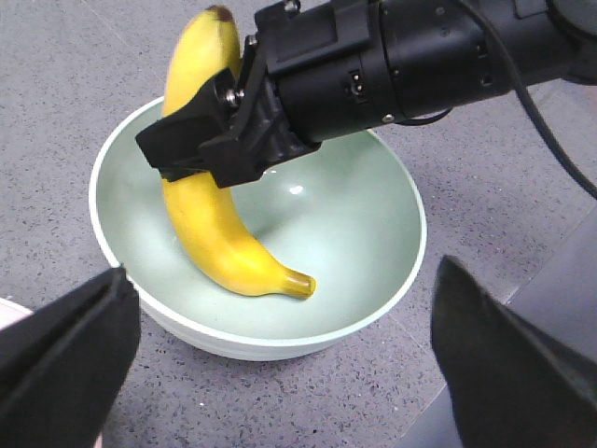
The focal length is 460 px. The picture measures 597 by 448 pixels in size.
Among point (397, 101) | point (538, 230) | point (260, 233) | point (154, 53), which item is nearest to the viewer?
point (397, 101)

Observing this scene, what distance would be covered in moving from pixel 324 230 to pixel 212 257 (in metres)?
0.097

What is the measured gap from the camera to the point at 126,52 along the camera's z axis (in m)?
0.472

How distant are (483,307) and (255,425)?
228mm

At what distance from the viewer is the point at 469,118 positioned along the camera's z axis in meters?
0.540

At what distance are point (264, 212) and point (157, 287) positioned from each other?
0.339 feet

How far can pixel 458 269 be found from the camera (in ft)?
0.324

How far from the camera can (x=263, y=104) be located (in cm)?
20.4

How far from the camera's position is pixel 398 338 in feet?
1.097

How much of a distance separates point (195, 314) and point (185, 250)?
0.169ft

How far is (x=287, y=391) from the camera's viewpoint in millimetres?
294

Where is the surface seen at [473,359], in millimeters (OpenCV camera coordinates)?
(34, 30, 91)

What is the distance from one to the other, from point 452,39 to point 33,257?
0.945 ft

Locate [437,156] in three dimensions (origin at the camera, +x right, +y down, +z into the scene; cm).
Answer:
(14.4, -5.2, 48.3)

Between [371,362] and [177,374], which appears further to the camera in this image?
[371,362]

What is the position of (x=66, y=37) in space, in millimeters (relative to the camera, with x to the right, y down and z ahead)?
(-233, -168, 466)

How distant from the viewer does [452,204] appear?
44.1 cm

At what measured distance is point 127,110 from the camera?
419 millimetres

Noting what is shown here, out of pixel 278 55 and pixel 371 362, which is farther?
pixel 371 362

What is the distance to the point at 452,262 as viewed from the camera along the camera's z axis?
3.97 inches

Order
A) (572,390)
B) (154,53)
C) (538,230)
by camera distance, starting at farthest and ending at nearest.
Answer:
(154,53), (538,230), (572,390)

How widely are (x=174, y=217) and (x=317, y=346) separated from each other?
0.383 feet

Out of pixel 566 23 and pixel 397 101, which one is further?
pixel 397 101
